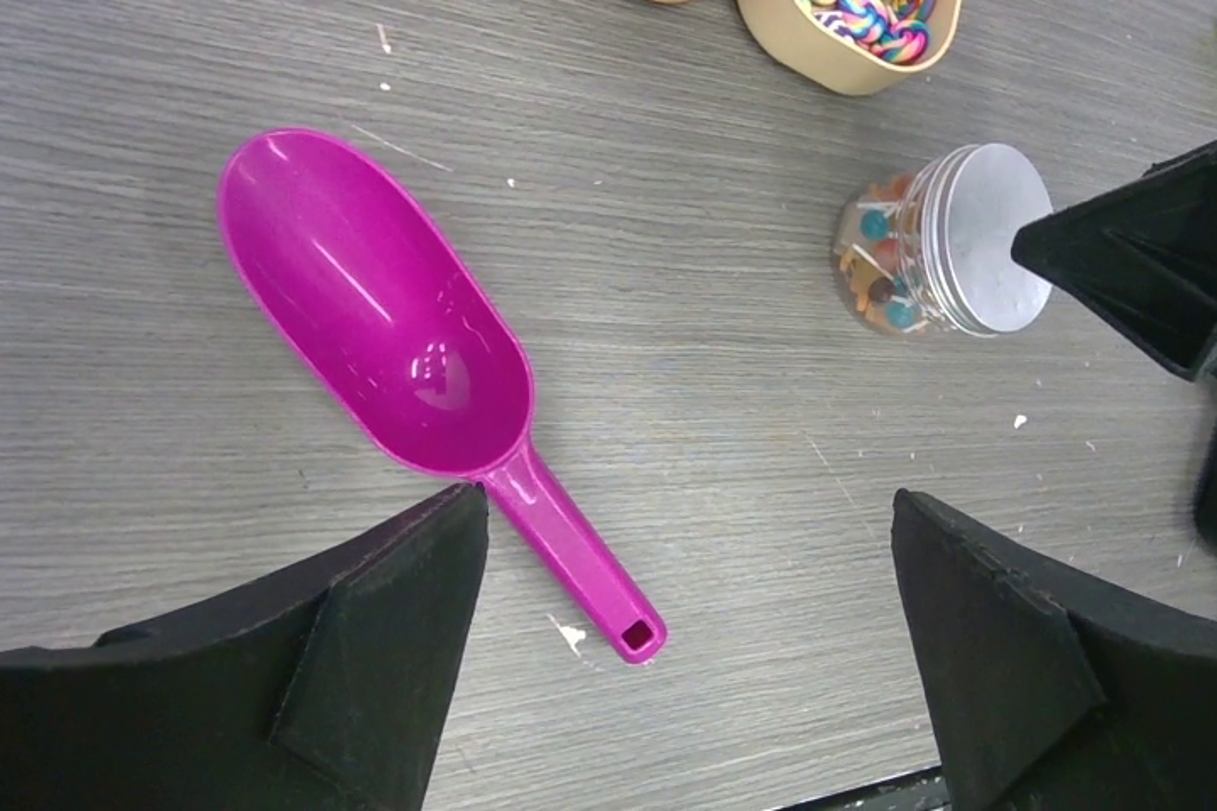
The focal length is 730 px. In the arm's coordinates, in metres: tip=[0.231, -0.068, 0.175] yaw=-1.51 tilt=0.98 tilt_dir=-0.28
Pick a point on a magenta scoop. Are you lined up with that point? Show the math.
Magenta scoop: pixel (354, 274)
Spot straight below the gripper: (537, 466)
Gap right in the picture ≈ -0.060 m
Gap up in the picture ≈ 0.063 m
Picture right, in the arm's axes = (cos(yaw), sin(yaw)) = (cos(-1.51), sin(-1.51)) = (0.061, -0.998)
Picture up, in the arm's axes = (-sin(yaw), cos(yaw)) = (0.998, 0.061)
Move = gap right × picture right + gap up × picture up = -0.060 × (0.061, -0.998) + 0.063 × (0.998, 0.061) = (0.059, 0.064) m
New position = tip + move = (0.231, -0.068) + (0.059, 0.064) = (0.290, -0.004) m
Distance to move = √(0.059² + 0.064²) = 0.087 m
Lined up (within 0.02 m)? 0.087 ≥ 0.02, so no
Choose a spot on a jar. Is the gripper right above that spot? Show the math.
Jar: pixel (930, 274)
Spot straight below the gripper: (537, 466)
Gap right in the picture ≈ 0.159 m
Gap up in the picture ≈ 0.079 m
Picture right, in the arm's axes = (cos(yaw), sin(yaw)) = (cos(-1.51), sin(-1.51)) = (0.061, -0.998)
Picture up, in the arm's axes = (-sin(yaw), cos(yaw)) = (0.998, 0.061)
Move = gap right × picture right + gap up × picture up = 0.159 × (0.061, -0.998) + 0.079 × (0.998, 0.061) = (0.089, -0.154) m
New position = tip + move = (0.231, -0.068) + (0.089, -0.154) = (0.320, -0.222) m
Distance to move = √(0.089² + (-0.154)²) = 0.178 m
Lined up (within 0.02 m)? 0.178 ≥ 0.02, so no
